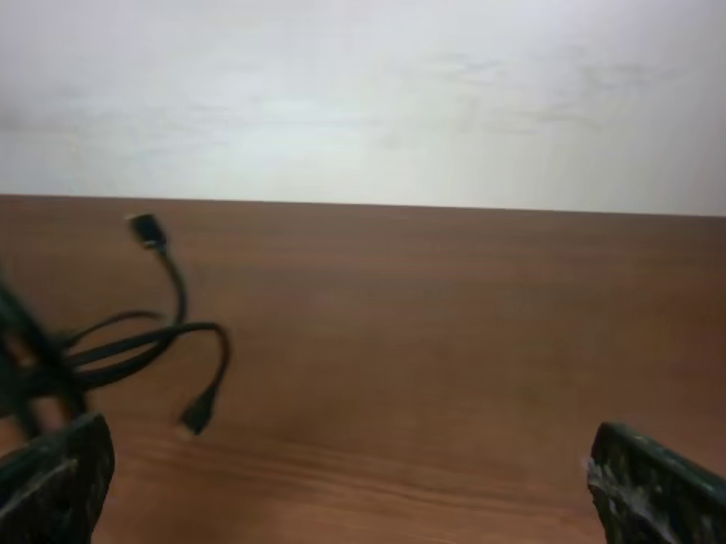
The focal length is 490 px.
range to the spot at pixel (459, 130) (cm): 62.2
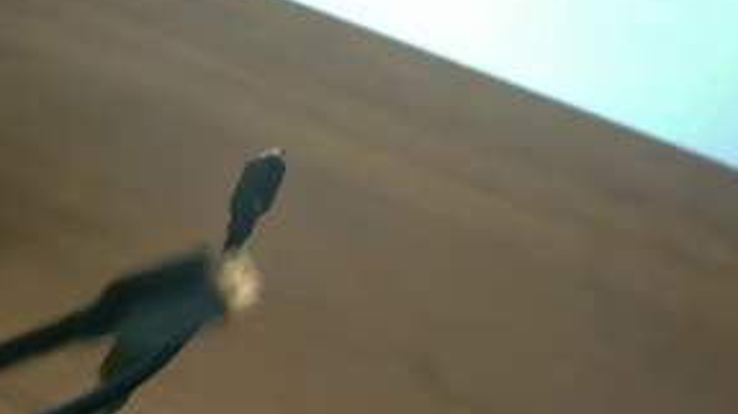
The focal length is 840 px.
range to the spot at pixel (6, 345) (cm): 42.6
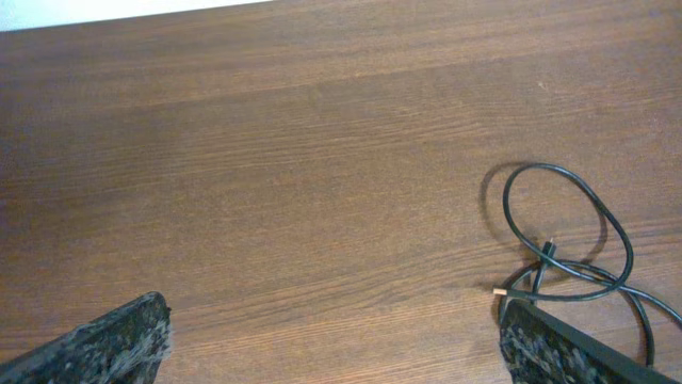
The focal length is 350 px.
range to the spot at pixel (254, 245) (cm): 37.0
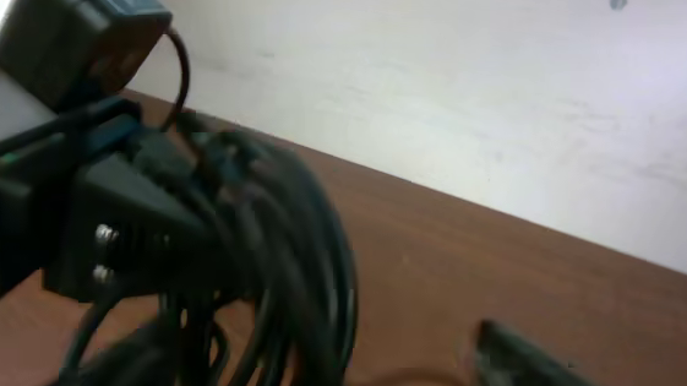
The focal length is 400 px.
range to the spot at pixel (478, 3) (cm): 55.0
